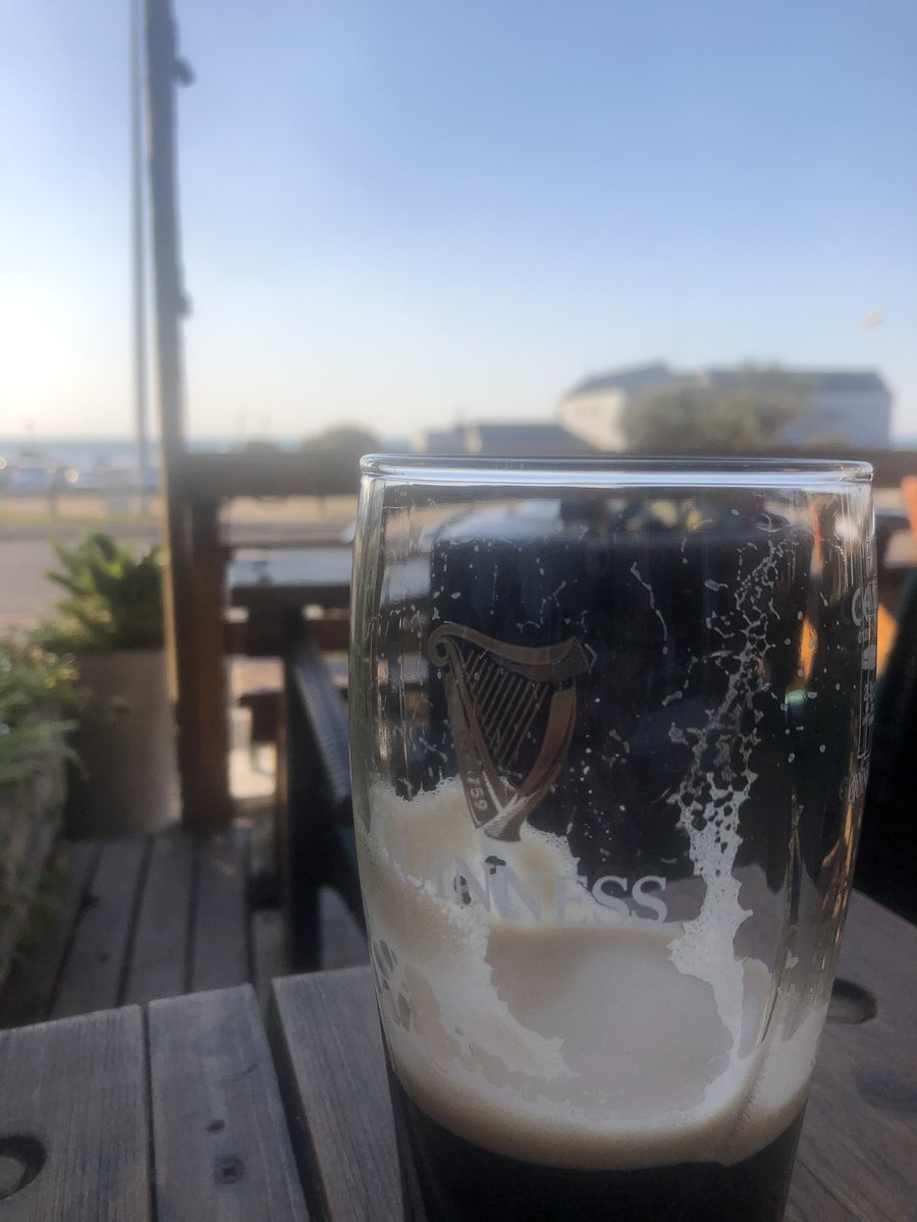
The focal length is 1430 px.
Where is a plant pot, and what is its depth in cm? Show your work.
Pixel: (123, 746)
Opposite edges: (118, 835), (128, 649)
Span in the image = sqrt((128 - 118)**2 + (835 - 649)**2) = 186 px
True span ~ 45.0 cm
Distance = focal length * true span / span in the image = 1430 * 45.0 / 186 = 346.0 cm
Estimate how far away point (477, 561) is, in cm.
109.1
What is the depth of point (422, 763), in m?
1.11
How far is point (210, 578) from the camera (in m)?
3.11
